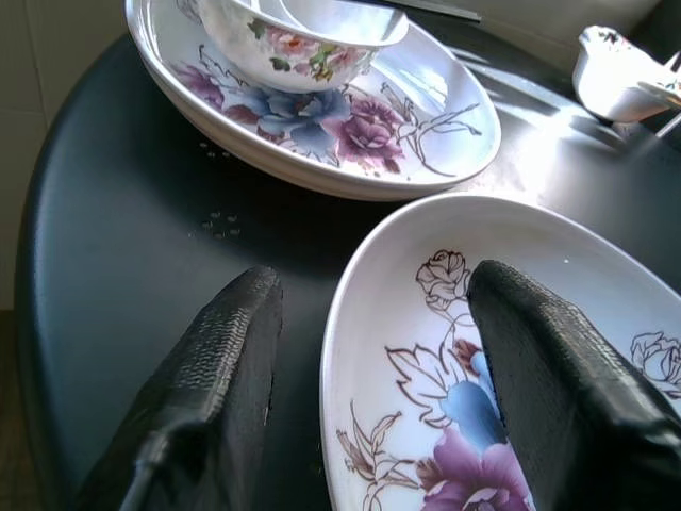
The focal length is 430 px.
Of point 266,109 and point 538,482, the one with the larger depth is point 266,109.
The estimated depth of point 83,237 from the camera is 6.1in.
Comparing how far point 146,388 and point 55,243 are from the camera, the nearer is point 146,388.
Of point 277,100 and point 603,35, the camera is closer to point 277,100.
